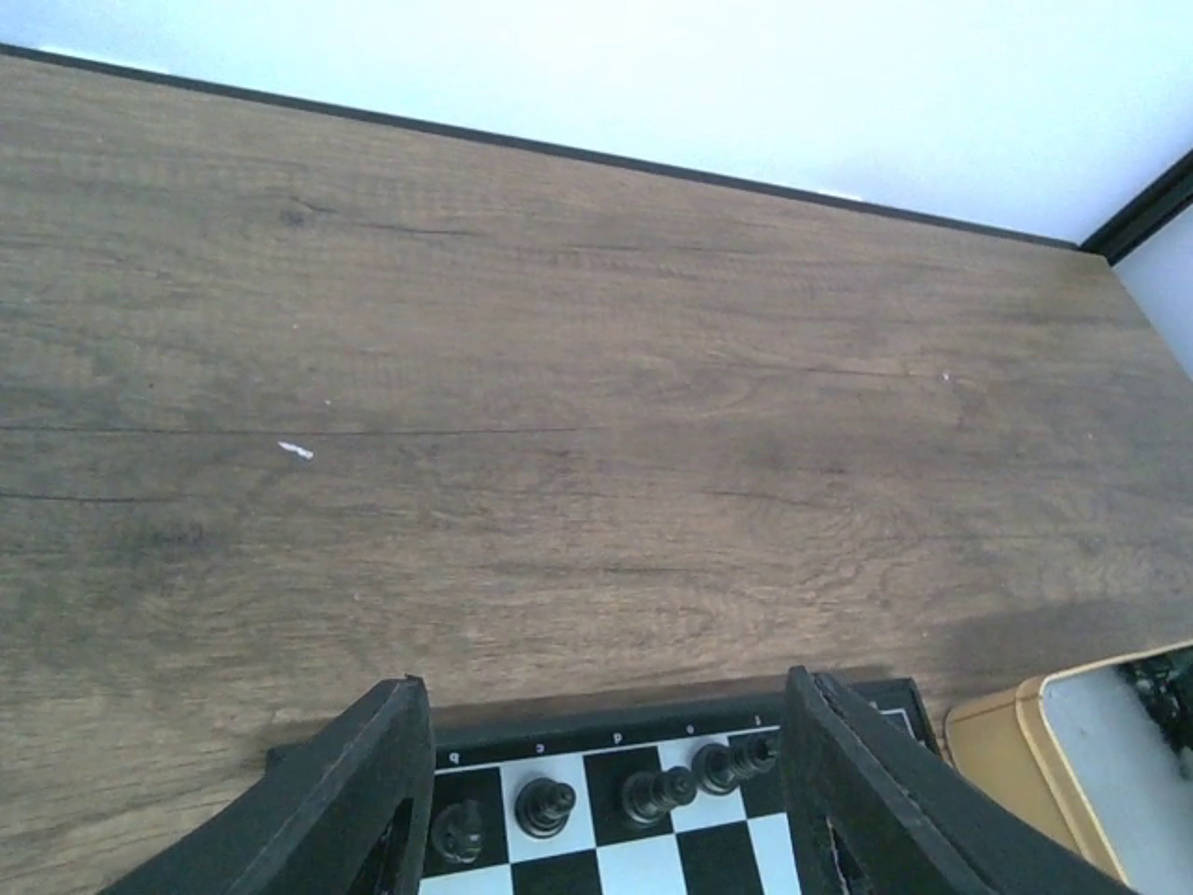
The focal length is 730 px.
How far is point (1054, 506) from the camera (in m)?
0.479
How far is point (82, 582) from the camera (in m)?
0.262
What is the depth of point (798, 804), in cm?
8.9
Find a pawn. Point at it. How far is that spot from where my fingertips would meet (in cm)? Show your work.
Where the fingertips would meet: pixel (608, 720), depth ≈ 9.5 cm
Pawn: pixel (545, 802), depth ≈ 25.2 cm
Forward = object depth - fingertip depth = 25.2 - 9.5 = 15.7 cm
Right of the fingertips ≈ -2.1 cm
Down from the fingertips ≈ 8.6 cm
Total distance = sqrt(forward^2 + right^2 + down^2) = sqrt(15.7^2 + (-2.1)^2 + 8.6^2) = 18.0 cm
